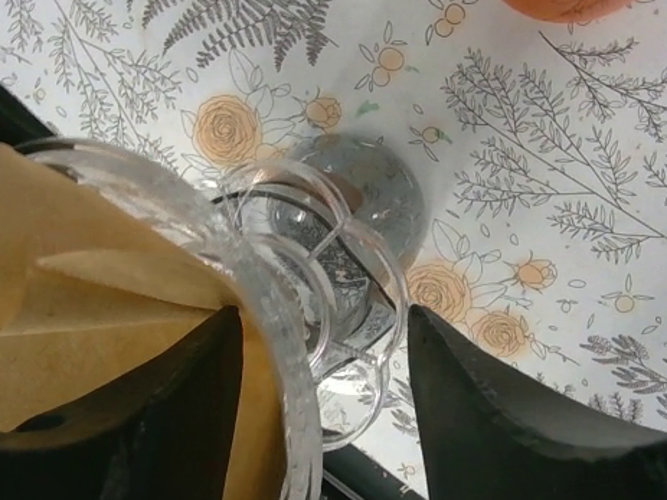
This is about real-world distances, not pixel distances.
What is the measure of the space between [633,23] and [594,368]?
17.3cm

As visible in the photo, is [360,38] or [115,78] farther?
[115,78]

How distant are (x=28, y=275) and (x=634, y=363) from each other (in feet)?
0.97

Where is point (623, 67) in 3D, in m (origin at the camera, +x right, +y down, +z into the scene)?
(0.135, -0.085, 0.262)

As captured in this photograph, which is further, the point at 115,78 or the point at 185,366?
the point at 115,78

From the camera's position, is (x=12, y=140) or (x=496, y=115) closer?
(x=12, y=140)

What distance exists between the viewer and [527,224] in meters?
0.29

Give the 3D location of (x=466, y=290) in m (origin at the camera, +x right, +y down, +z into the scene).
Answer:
(0.072, 0.022, 0.307)

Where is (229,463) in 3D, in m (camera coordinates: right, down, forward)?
(-0.023, 0.047, 0.124)

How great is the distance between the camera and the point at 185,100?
1.034 feet

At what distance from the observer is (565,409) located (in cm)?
7.9

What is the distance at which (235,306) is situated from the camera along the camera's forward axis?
13.3 centimetres

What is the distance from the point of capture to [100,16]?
314mm

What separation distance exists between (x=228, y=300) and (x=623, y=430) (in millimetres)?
86

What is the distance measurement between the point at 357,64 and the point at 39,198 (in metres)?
0.22

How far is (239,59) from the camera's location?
0.30 meters

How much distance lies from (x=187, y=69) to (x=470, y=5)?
0.15 meters

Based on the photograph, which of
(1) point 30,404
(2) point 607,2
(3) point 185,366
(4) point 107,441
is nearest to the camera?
(4) point 107,441

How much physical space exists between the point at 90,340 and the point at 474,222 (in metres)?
0.22

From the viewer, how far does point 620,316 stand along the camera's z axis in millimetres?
292

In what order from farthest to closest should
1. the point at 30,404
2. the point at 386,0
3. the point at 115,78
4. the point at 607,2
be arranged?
the point at 115,78 > the point at 386,0 > the point at 607,2 > the point at 30,404

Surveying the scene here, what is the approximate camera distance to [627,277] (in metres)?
0.29

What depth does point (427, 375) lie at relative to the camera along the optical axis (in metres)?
0.12
